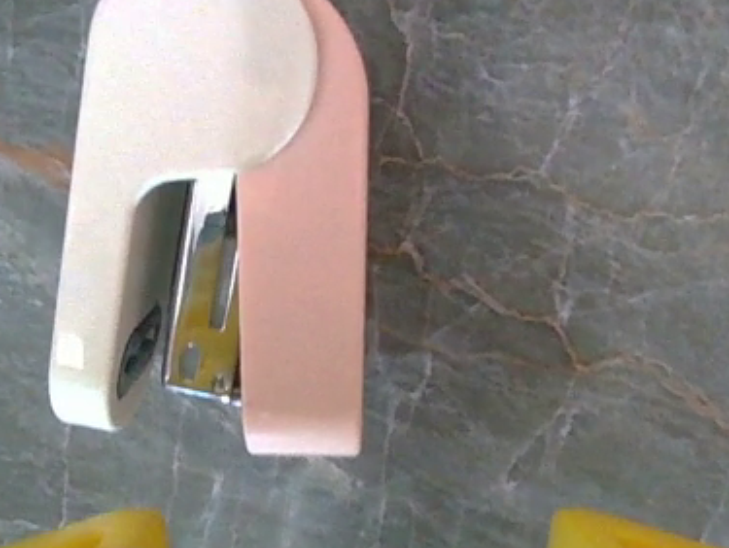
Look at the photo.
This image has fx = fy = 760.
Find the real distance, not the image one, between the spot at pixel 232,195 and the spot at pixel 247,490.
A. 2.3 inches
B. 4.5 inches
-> A
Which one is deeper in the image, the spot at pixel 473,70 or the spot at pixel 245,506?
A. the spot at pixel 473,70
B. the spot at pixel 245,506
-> B
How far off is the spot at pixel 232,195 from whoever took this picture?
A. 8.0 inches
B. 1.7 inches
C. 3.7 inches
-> C
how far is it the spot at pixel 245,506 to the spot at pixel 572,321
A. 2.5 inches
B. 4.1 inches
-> A
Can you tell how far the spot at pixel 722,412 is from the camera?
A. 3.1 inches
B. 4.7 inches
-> B
